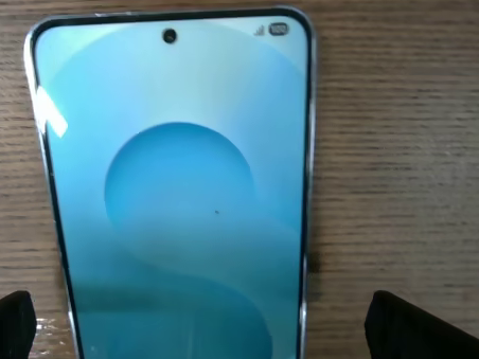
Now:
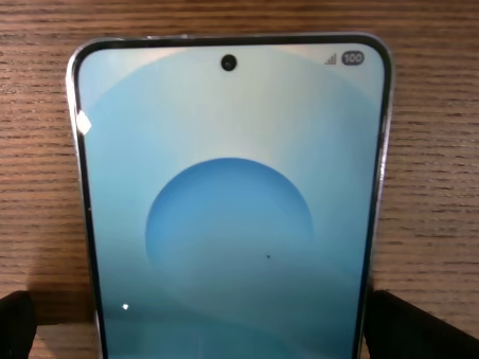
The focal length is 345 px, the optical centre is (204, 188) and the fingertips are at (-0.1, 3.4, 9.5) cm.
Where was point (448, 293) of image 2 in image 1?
[384, 245]
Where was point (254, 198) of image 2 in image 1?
[200, 159]
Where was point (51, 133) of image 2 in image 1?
[15, 108]
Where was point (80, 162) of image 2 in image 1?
[41, 134]
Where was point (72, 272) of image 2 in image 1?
[41, 238]
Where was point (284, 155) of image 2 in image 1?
[223, 119]
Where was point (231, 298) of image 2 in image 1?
[185, 251]
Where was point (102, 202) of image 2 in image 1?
[64, 168]
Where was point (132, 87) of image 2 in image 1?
[85, 61]
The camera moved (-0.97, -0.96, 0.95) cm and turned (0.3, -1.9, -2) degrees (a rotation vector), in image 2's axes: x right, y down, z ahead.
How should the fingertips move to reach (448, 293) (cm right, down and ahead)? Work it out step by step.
Same point in image 1: (384, 245)
Lens distortion: small
Without the rotation = (384, 245) rotated by (-0.3, 1.9, 2) degrees = (397, 254)
Parallax in x = 397 - 448 = -51 px
Pixels from centre = 397 - 204 = 193 px
Depth = (focal length * move right - pixels from centre * move ahead) / parallax = (345 * (-0.97) - 193 * 0.95) / (-51) = (-334.65 - 183.35) / (-51) = -518 / (-51) = 10.2 cm
Right of the camera = (x - centre x) * depth / focal length = (448 - 204) * 10.2 / 345 = 7.2 cm
Down from the camera = (y - centre y) * depth / focal length = (293 - 188) * 10.2 / 345 = 3.1 cm
From the fingertips = (right, down, depth) - fingertips = (7.2, 3.1, 10.2) - (-0.1, 3.4, 9.5) = (7.3, -0.3, 0.7) cm
Would the fingertips close on that exact spot? no
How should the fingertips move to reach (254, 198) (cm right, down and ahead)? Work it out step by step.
Same point in image 1: (200, 159)
Lens distortion: small
Without the rotation = (200, 159) rotated by (-0.3, 1.9, 2) degrees = (212, 161)
Parallax in x = 212 - 254 = -42 px
Pixels from centre = 212 - 204 = 8 px
Depth = (focal length * move right - pixels from centre * move ahead) / parallax = (345 * (-0.97) - 8 * 0.95) / (-42) = (-334.65 - 7.6) / (-42) = -342.25 / (-42) = 8.1 cm
Right of the camera = (x - centre x) * depth / focal length = (254 - 204) * 8.1 / 345 = 1.2 cm
Down from the camera = (y - centre y) * depth / focal length = (198 - 188) * 8.1 / 345 = 0.2 cm
From the fingertips = (right, down, depth) - fingertips = (1.2, 0.2, 8.1) - (-0.1, 3.4, 9.5) = (1.3, -3.2, -1.4) cm
Would the fingertips close on that exact spot? no
